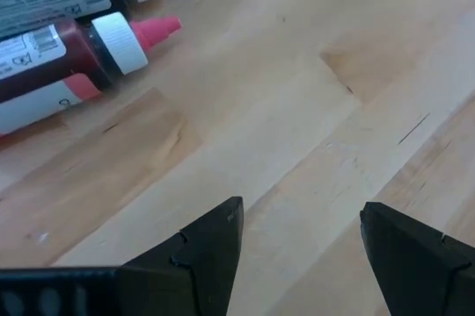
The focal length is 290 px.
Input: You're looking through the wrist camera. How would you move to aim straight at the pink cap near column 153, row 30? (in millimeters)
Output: 74 mm left; 69 mm up.
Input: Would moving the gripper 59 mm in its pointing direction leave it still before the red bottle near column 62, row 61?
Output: No.
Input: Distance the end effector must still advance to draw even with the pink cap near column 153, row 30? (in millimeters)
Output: 63 mm.
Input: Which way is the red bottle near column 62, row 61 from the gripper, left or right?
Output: Left.
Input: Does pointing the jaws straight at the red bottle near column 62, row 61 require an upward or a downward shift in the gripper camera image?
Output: Up.
